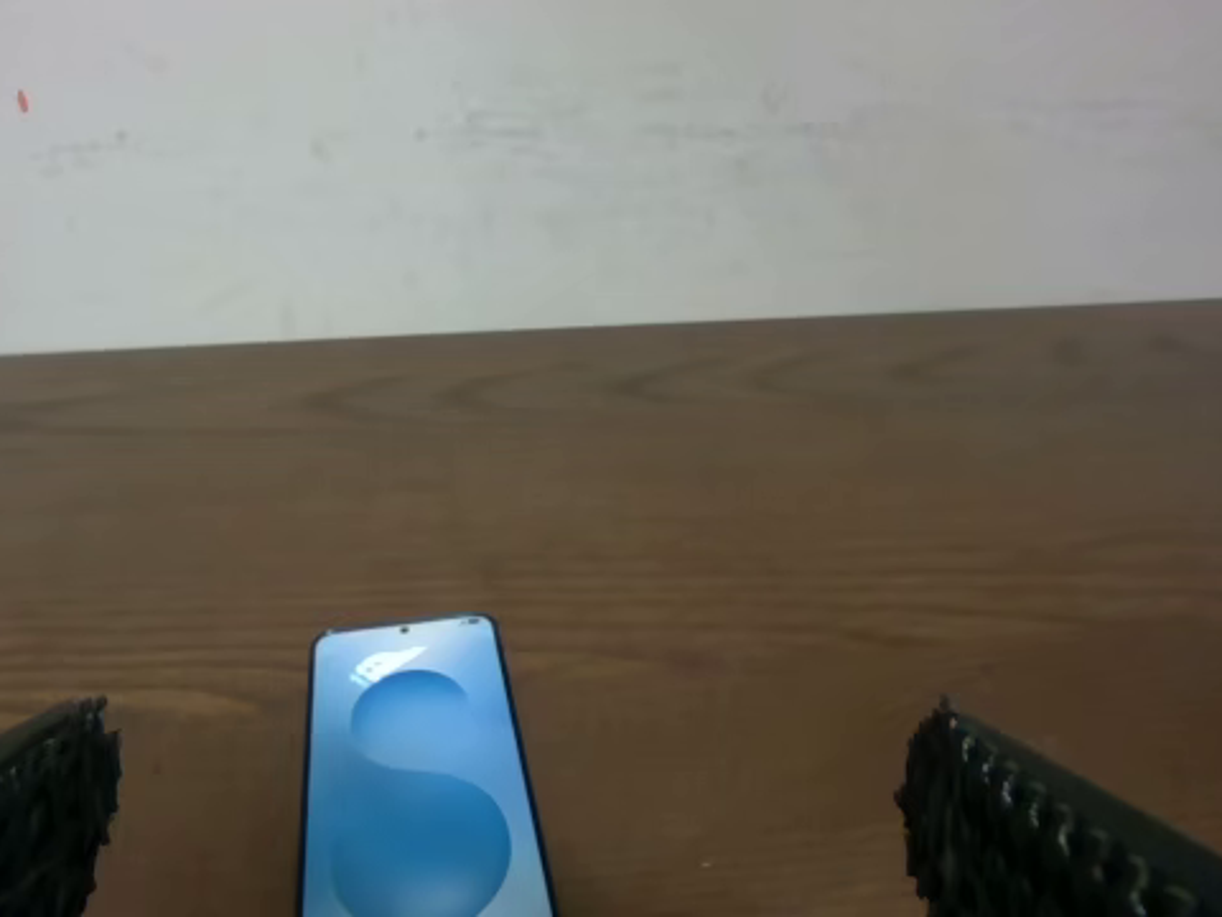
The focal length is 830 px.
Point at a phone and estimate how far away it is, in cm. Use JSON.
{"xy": [423, 849], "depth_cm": 25.2}
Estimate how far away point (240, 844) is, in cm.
26.2
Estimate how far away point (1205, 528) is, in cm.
41.1
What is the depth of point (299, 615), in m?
0.35
